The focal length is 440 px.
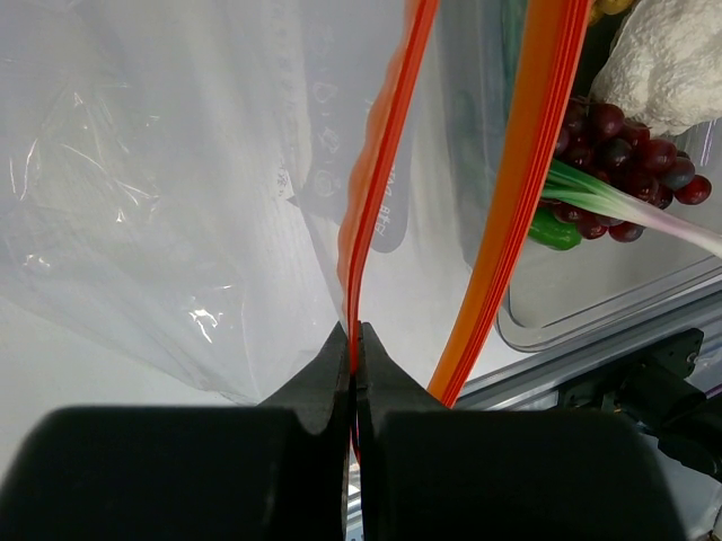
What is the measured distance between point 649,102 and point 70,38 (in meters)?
0.327

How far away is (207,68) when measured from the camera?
236 mm

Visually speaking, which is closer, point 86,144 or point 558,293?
point 86,144

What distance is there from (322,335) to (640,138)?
0.252 metres

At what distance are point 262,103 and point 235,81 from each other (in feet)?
0.060

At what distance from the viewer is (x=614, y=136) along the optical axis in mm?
275

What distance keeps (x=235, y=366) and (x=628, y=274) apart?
29.9 centimetres

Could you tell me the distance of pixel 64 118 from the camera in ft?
0.733

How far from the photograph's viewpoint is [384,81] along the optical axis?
272 millimetres

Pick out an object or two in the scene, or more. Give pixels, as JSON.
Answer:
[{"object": "clear bag", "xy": [159, 192]}]

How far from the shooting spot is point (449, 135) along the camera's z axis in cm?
30.0

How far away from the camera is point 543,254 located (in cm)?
36.2

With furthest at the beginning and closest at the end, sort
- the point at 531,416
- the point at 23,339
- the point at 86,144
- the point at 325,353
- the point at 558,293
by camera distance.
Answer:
the point at 558,293
the point at 23,339
the point at 86,144
the point at 325,353
the point at 531,416

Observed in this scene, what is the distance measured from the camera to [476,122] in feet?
0.994

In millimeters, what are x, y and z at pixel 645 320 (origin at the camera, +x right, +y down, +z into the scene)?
(315, 51, 485)

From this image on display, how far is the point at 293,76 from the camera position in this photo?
0.832 ft

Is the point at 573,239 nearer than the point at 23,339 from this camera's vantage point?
No

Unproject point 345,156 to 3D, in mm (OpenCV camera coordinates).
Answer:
(-11, -76, 283)
